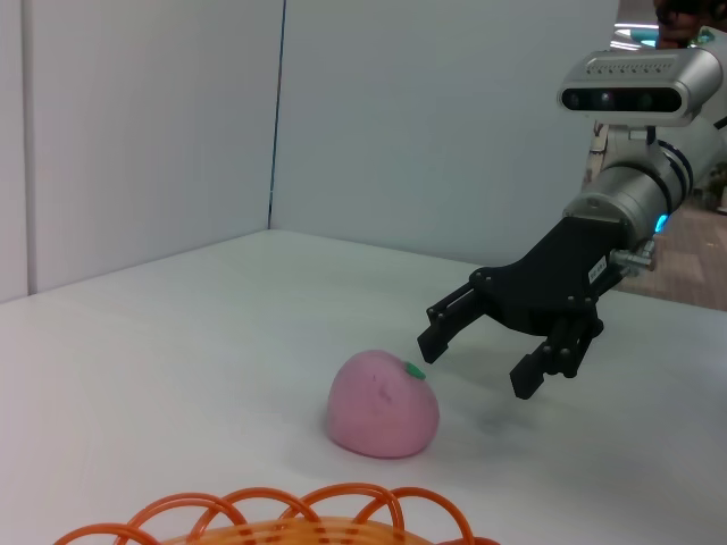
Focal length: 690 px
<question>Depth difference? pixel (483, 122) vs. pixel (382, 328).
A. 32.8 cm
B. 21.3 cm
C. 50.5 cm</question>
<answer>B.</answer>
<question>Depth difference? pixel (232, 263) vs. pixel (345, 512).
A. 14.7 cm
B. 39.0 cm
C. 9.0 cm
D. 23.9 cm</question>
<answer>B.</answer>
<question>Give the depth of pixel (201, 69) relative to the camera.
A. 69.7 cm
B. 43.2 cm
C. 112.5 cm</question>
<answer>A.</answer>
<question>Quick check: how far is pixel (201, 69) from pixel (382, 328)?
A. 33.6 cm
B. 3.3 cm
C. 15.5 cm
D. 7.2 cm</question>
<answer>A.</answer>
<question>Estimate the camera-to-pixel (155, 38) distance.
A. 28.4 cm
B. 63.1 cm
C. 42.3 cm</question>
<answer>B.</answer>
